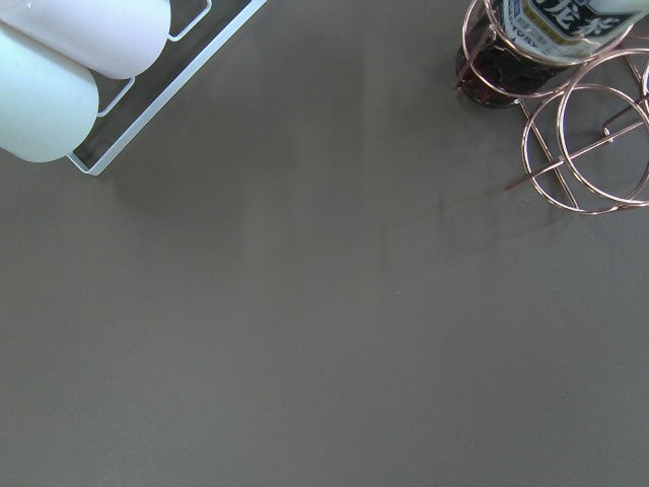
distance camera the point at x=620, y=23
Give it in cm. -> 22.2 centimeters
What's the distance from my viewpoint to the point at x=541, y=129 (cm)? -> 37.4 centimeters
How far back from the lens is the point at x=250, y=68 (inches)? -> 15.4 inches
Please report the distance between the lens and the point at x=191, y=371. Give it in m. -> 0.393 meters
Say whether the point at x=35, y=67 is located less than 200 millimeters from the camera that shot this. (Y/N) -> N
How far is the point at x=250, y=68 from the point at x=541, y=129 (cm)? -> 24.0 centimeters
